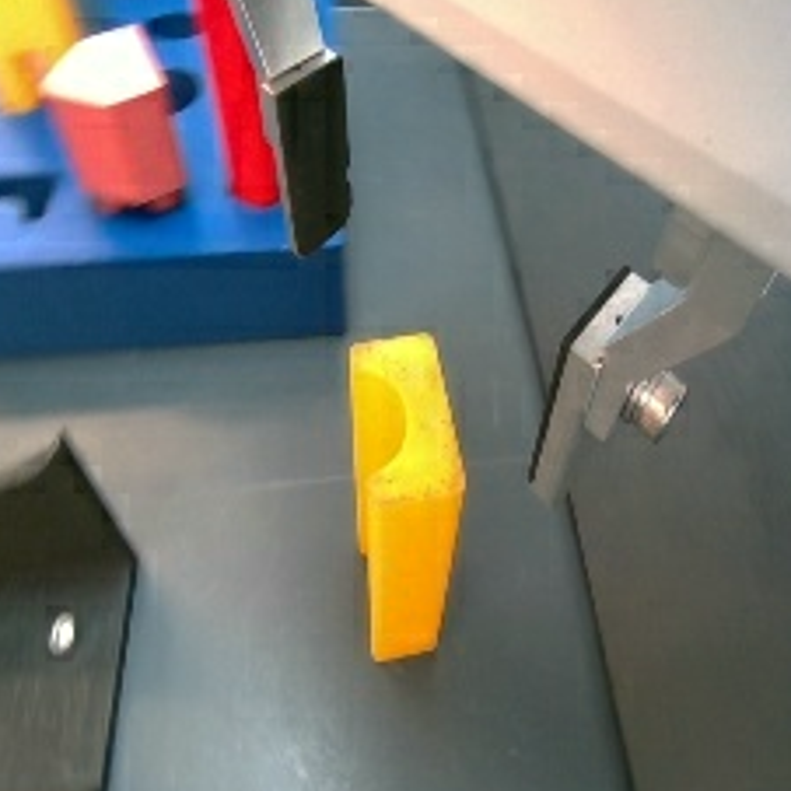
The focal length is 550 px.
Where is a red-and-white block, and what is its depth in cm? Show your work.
Pixel: (110, 96)
Edges: (66, 149), (169, 105)
Span in pixels = √((169 - 66)² + (149 - 105)²) = 112 px
Real span ≈ 5.4 cm
Distance from the camera = focal length × real span / span in pixels = 550 × 5.4 / 112 = 26.5 cm
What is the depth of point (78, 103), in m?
0.25
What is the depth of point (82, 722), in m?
0.22
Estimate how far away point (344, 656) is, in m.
0.24
